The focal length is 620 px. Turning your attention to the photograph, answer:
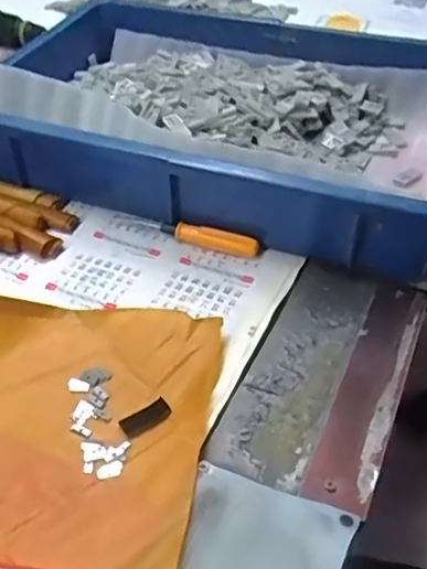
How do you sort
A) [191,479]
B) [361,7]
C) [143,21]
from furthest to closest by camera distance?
[361,7] → [143,21] → [191,479]

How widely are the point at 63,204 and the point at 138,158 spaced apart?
112 millimetres

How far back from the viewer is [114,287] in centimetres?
48.3

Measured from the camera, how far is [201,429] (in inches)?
14.66

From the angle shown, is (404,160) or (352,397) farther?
(404,160)

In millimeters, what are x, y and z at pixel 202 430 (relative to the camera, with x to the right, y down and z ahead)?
(-7, 89, 372)

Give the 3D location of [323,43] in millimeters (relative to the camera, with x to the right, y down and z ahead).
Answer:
(112, -245, 676)

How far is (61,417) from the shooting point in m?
0.38

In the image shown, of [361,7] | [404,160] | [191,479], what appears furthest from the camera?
[361,7]

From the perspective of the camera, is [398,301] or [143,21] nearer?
[398,301]

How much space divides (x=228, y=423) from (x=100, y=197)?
257mm

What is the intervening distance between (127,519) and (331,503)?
0.11 metres

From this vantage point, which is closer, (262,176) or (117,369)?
(117,369)

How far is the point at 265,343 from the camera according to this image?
1.425 ft

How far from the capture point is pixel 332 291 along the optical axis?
1.575 ft

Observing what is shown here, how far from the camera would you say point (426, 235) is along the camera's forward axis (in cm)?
44.5

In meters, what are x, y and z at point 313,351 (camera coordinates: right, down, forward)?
(0.069, 0.047, 0.432)

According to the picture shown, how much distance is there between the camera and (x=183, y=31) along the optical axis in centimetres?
72.5

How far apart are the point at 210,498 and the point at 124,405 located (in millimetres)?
90

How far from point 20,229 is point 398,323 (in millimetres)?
304

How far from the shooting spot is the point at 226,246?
50.9 centimetres

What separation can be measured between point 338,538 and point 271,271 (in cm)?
22.7

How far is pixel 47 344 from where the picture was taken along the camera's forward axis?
427 mm
